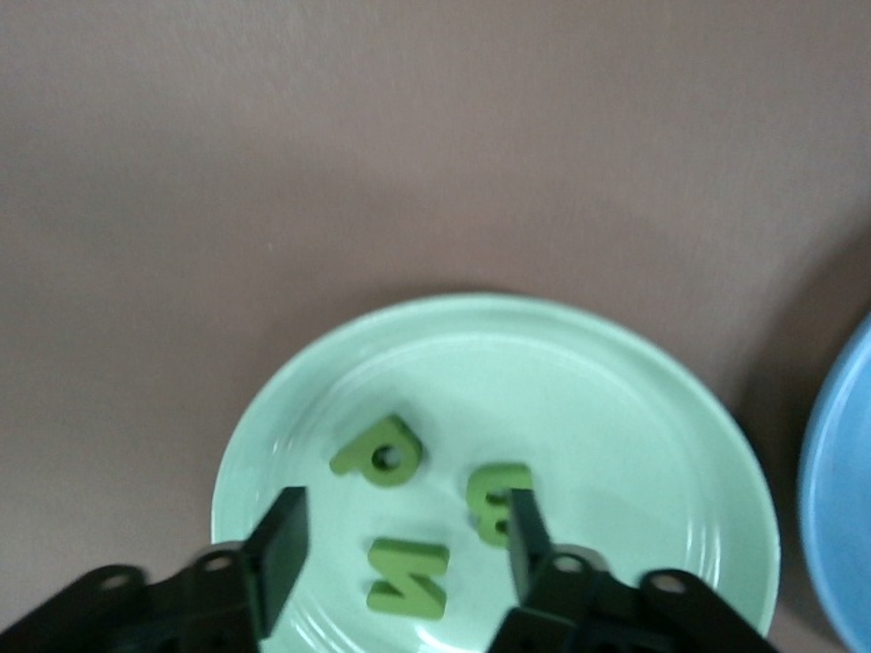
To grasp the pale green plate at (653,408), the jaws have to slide right.
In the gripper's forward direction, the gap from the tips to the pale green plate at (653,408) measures 0.8 in.
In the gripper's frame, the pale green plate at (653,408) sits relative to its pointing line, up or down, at 1.4 in up.
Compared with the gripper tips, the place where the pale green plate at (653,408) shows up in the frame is higher.
